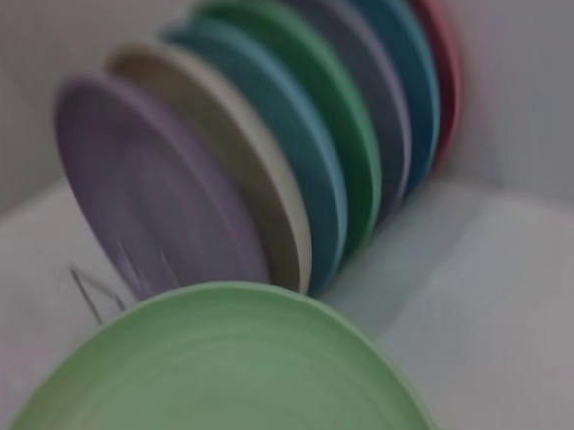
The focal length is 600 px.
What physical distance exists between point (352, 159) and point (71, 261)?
34.1 cm

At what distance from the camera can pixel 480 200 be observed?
47.5 cm

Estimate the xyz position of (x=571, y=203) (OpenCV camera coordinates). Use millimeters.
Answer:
(212, -9, 445)

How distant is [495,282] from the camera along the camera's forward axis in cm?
40.0

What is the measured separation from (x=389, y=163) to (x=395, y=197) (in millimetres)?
30

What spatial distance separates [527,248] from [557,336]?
8.2 centimetres

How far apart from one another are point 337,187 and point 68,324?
0.912 ft

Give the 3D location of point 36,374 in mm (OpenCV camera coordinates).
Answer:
(-189, 121, 462)

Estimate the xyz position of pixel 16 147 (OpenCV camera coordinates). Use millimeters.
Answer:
(-433, -108, 984)

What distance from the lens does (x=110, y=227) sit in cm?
44.0

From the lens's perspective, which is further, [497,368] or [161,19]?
[161,19]

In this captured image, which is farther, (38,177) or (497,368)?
(38,177)

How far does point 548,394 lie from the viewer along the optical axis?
322mm

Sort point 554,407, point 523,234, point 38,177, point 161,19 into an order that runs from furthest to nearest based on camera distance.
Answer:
1. point 38,177
2. point 161,19
3. point 523,234
4. point 554,407

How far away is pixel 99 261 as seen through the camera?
0.568 m

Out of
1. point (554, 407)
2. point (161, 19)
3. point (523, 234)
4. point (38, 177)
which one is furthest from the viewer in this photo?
point (38, 177)

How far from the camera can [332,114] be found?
34.6cm

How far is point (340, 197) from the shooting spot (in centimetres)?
35.7

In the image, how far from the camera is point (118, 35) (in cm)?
71.4

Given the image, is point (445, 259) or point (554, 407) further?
point (445, 259)

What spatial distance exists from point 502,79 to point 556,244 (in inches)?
4.81

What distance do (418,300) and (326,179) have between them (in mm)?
119

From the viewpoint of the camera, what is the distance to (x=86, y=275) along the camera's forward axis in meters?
0.555
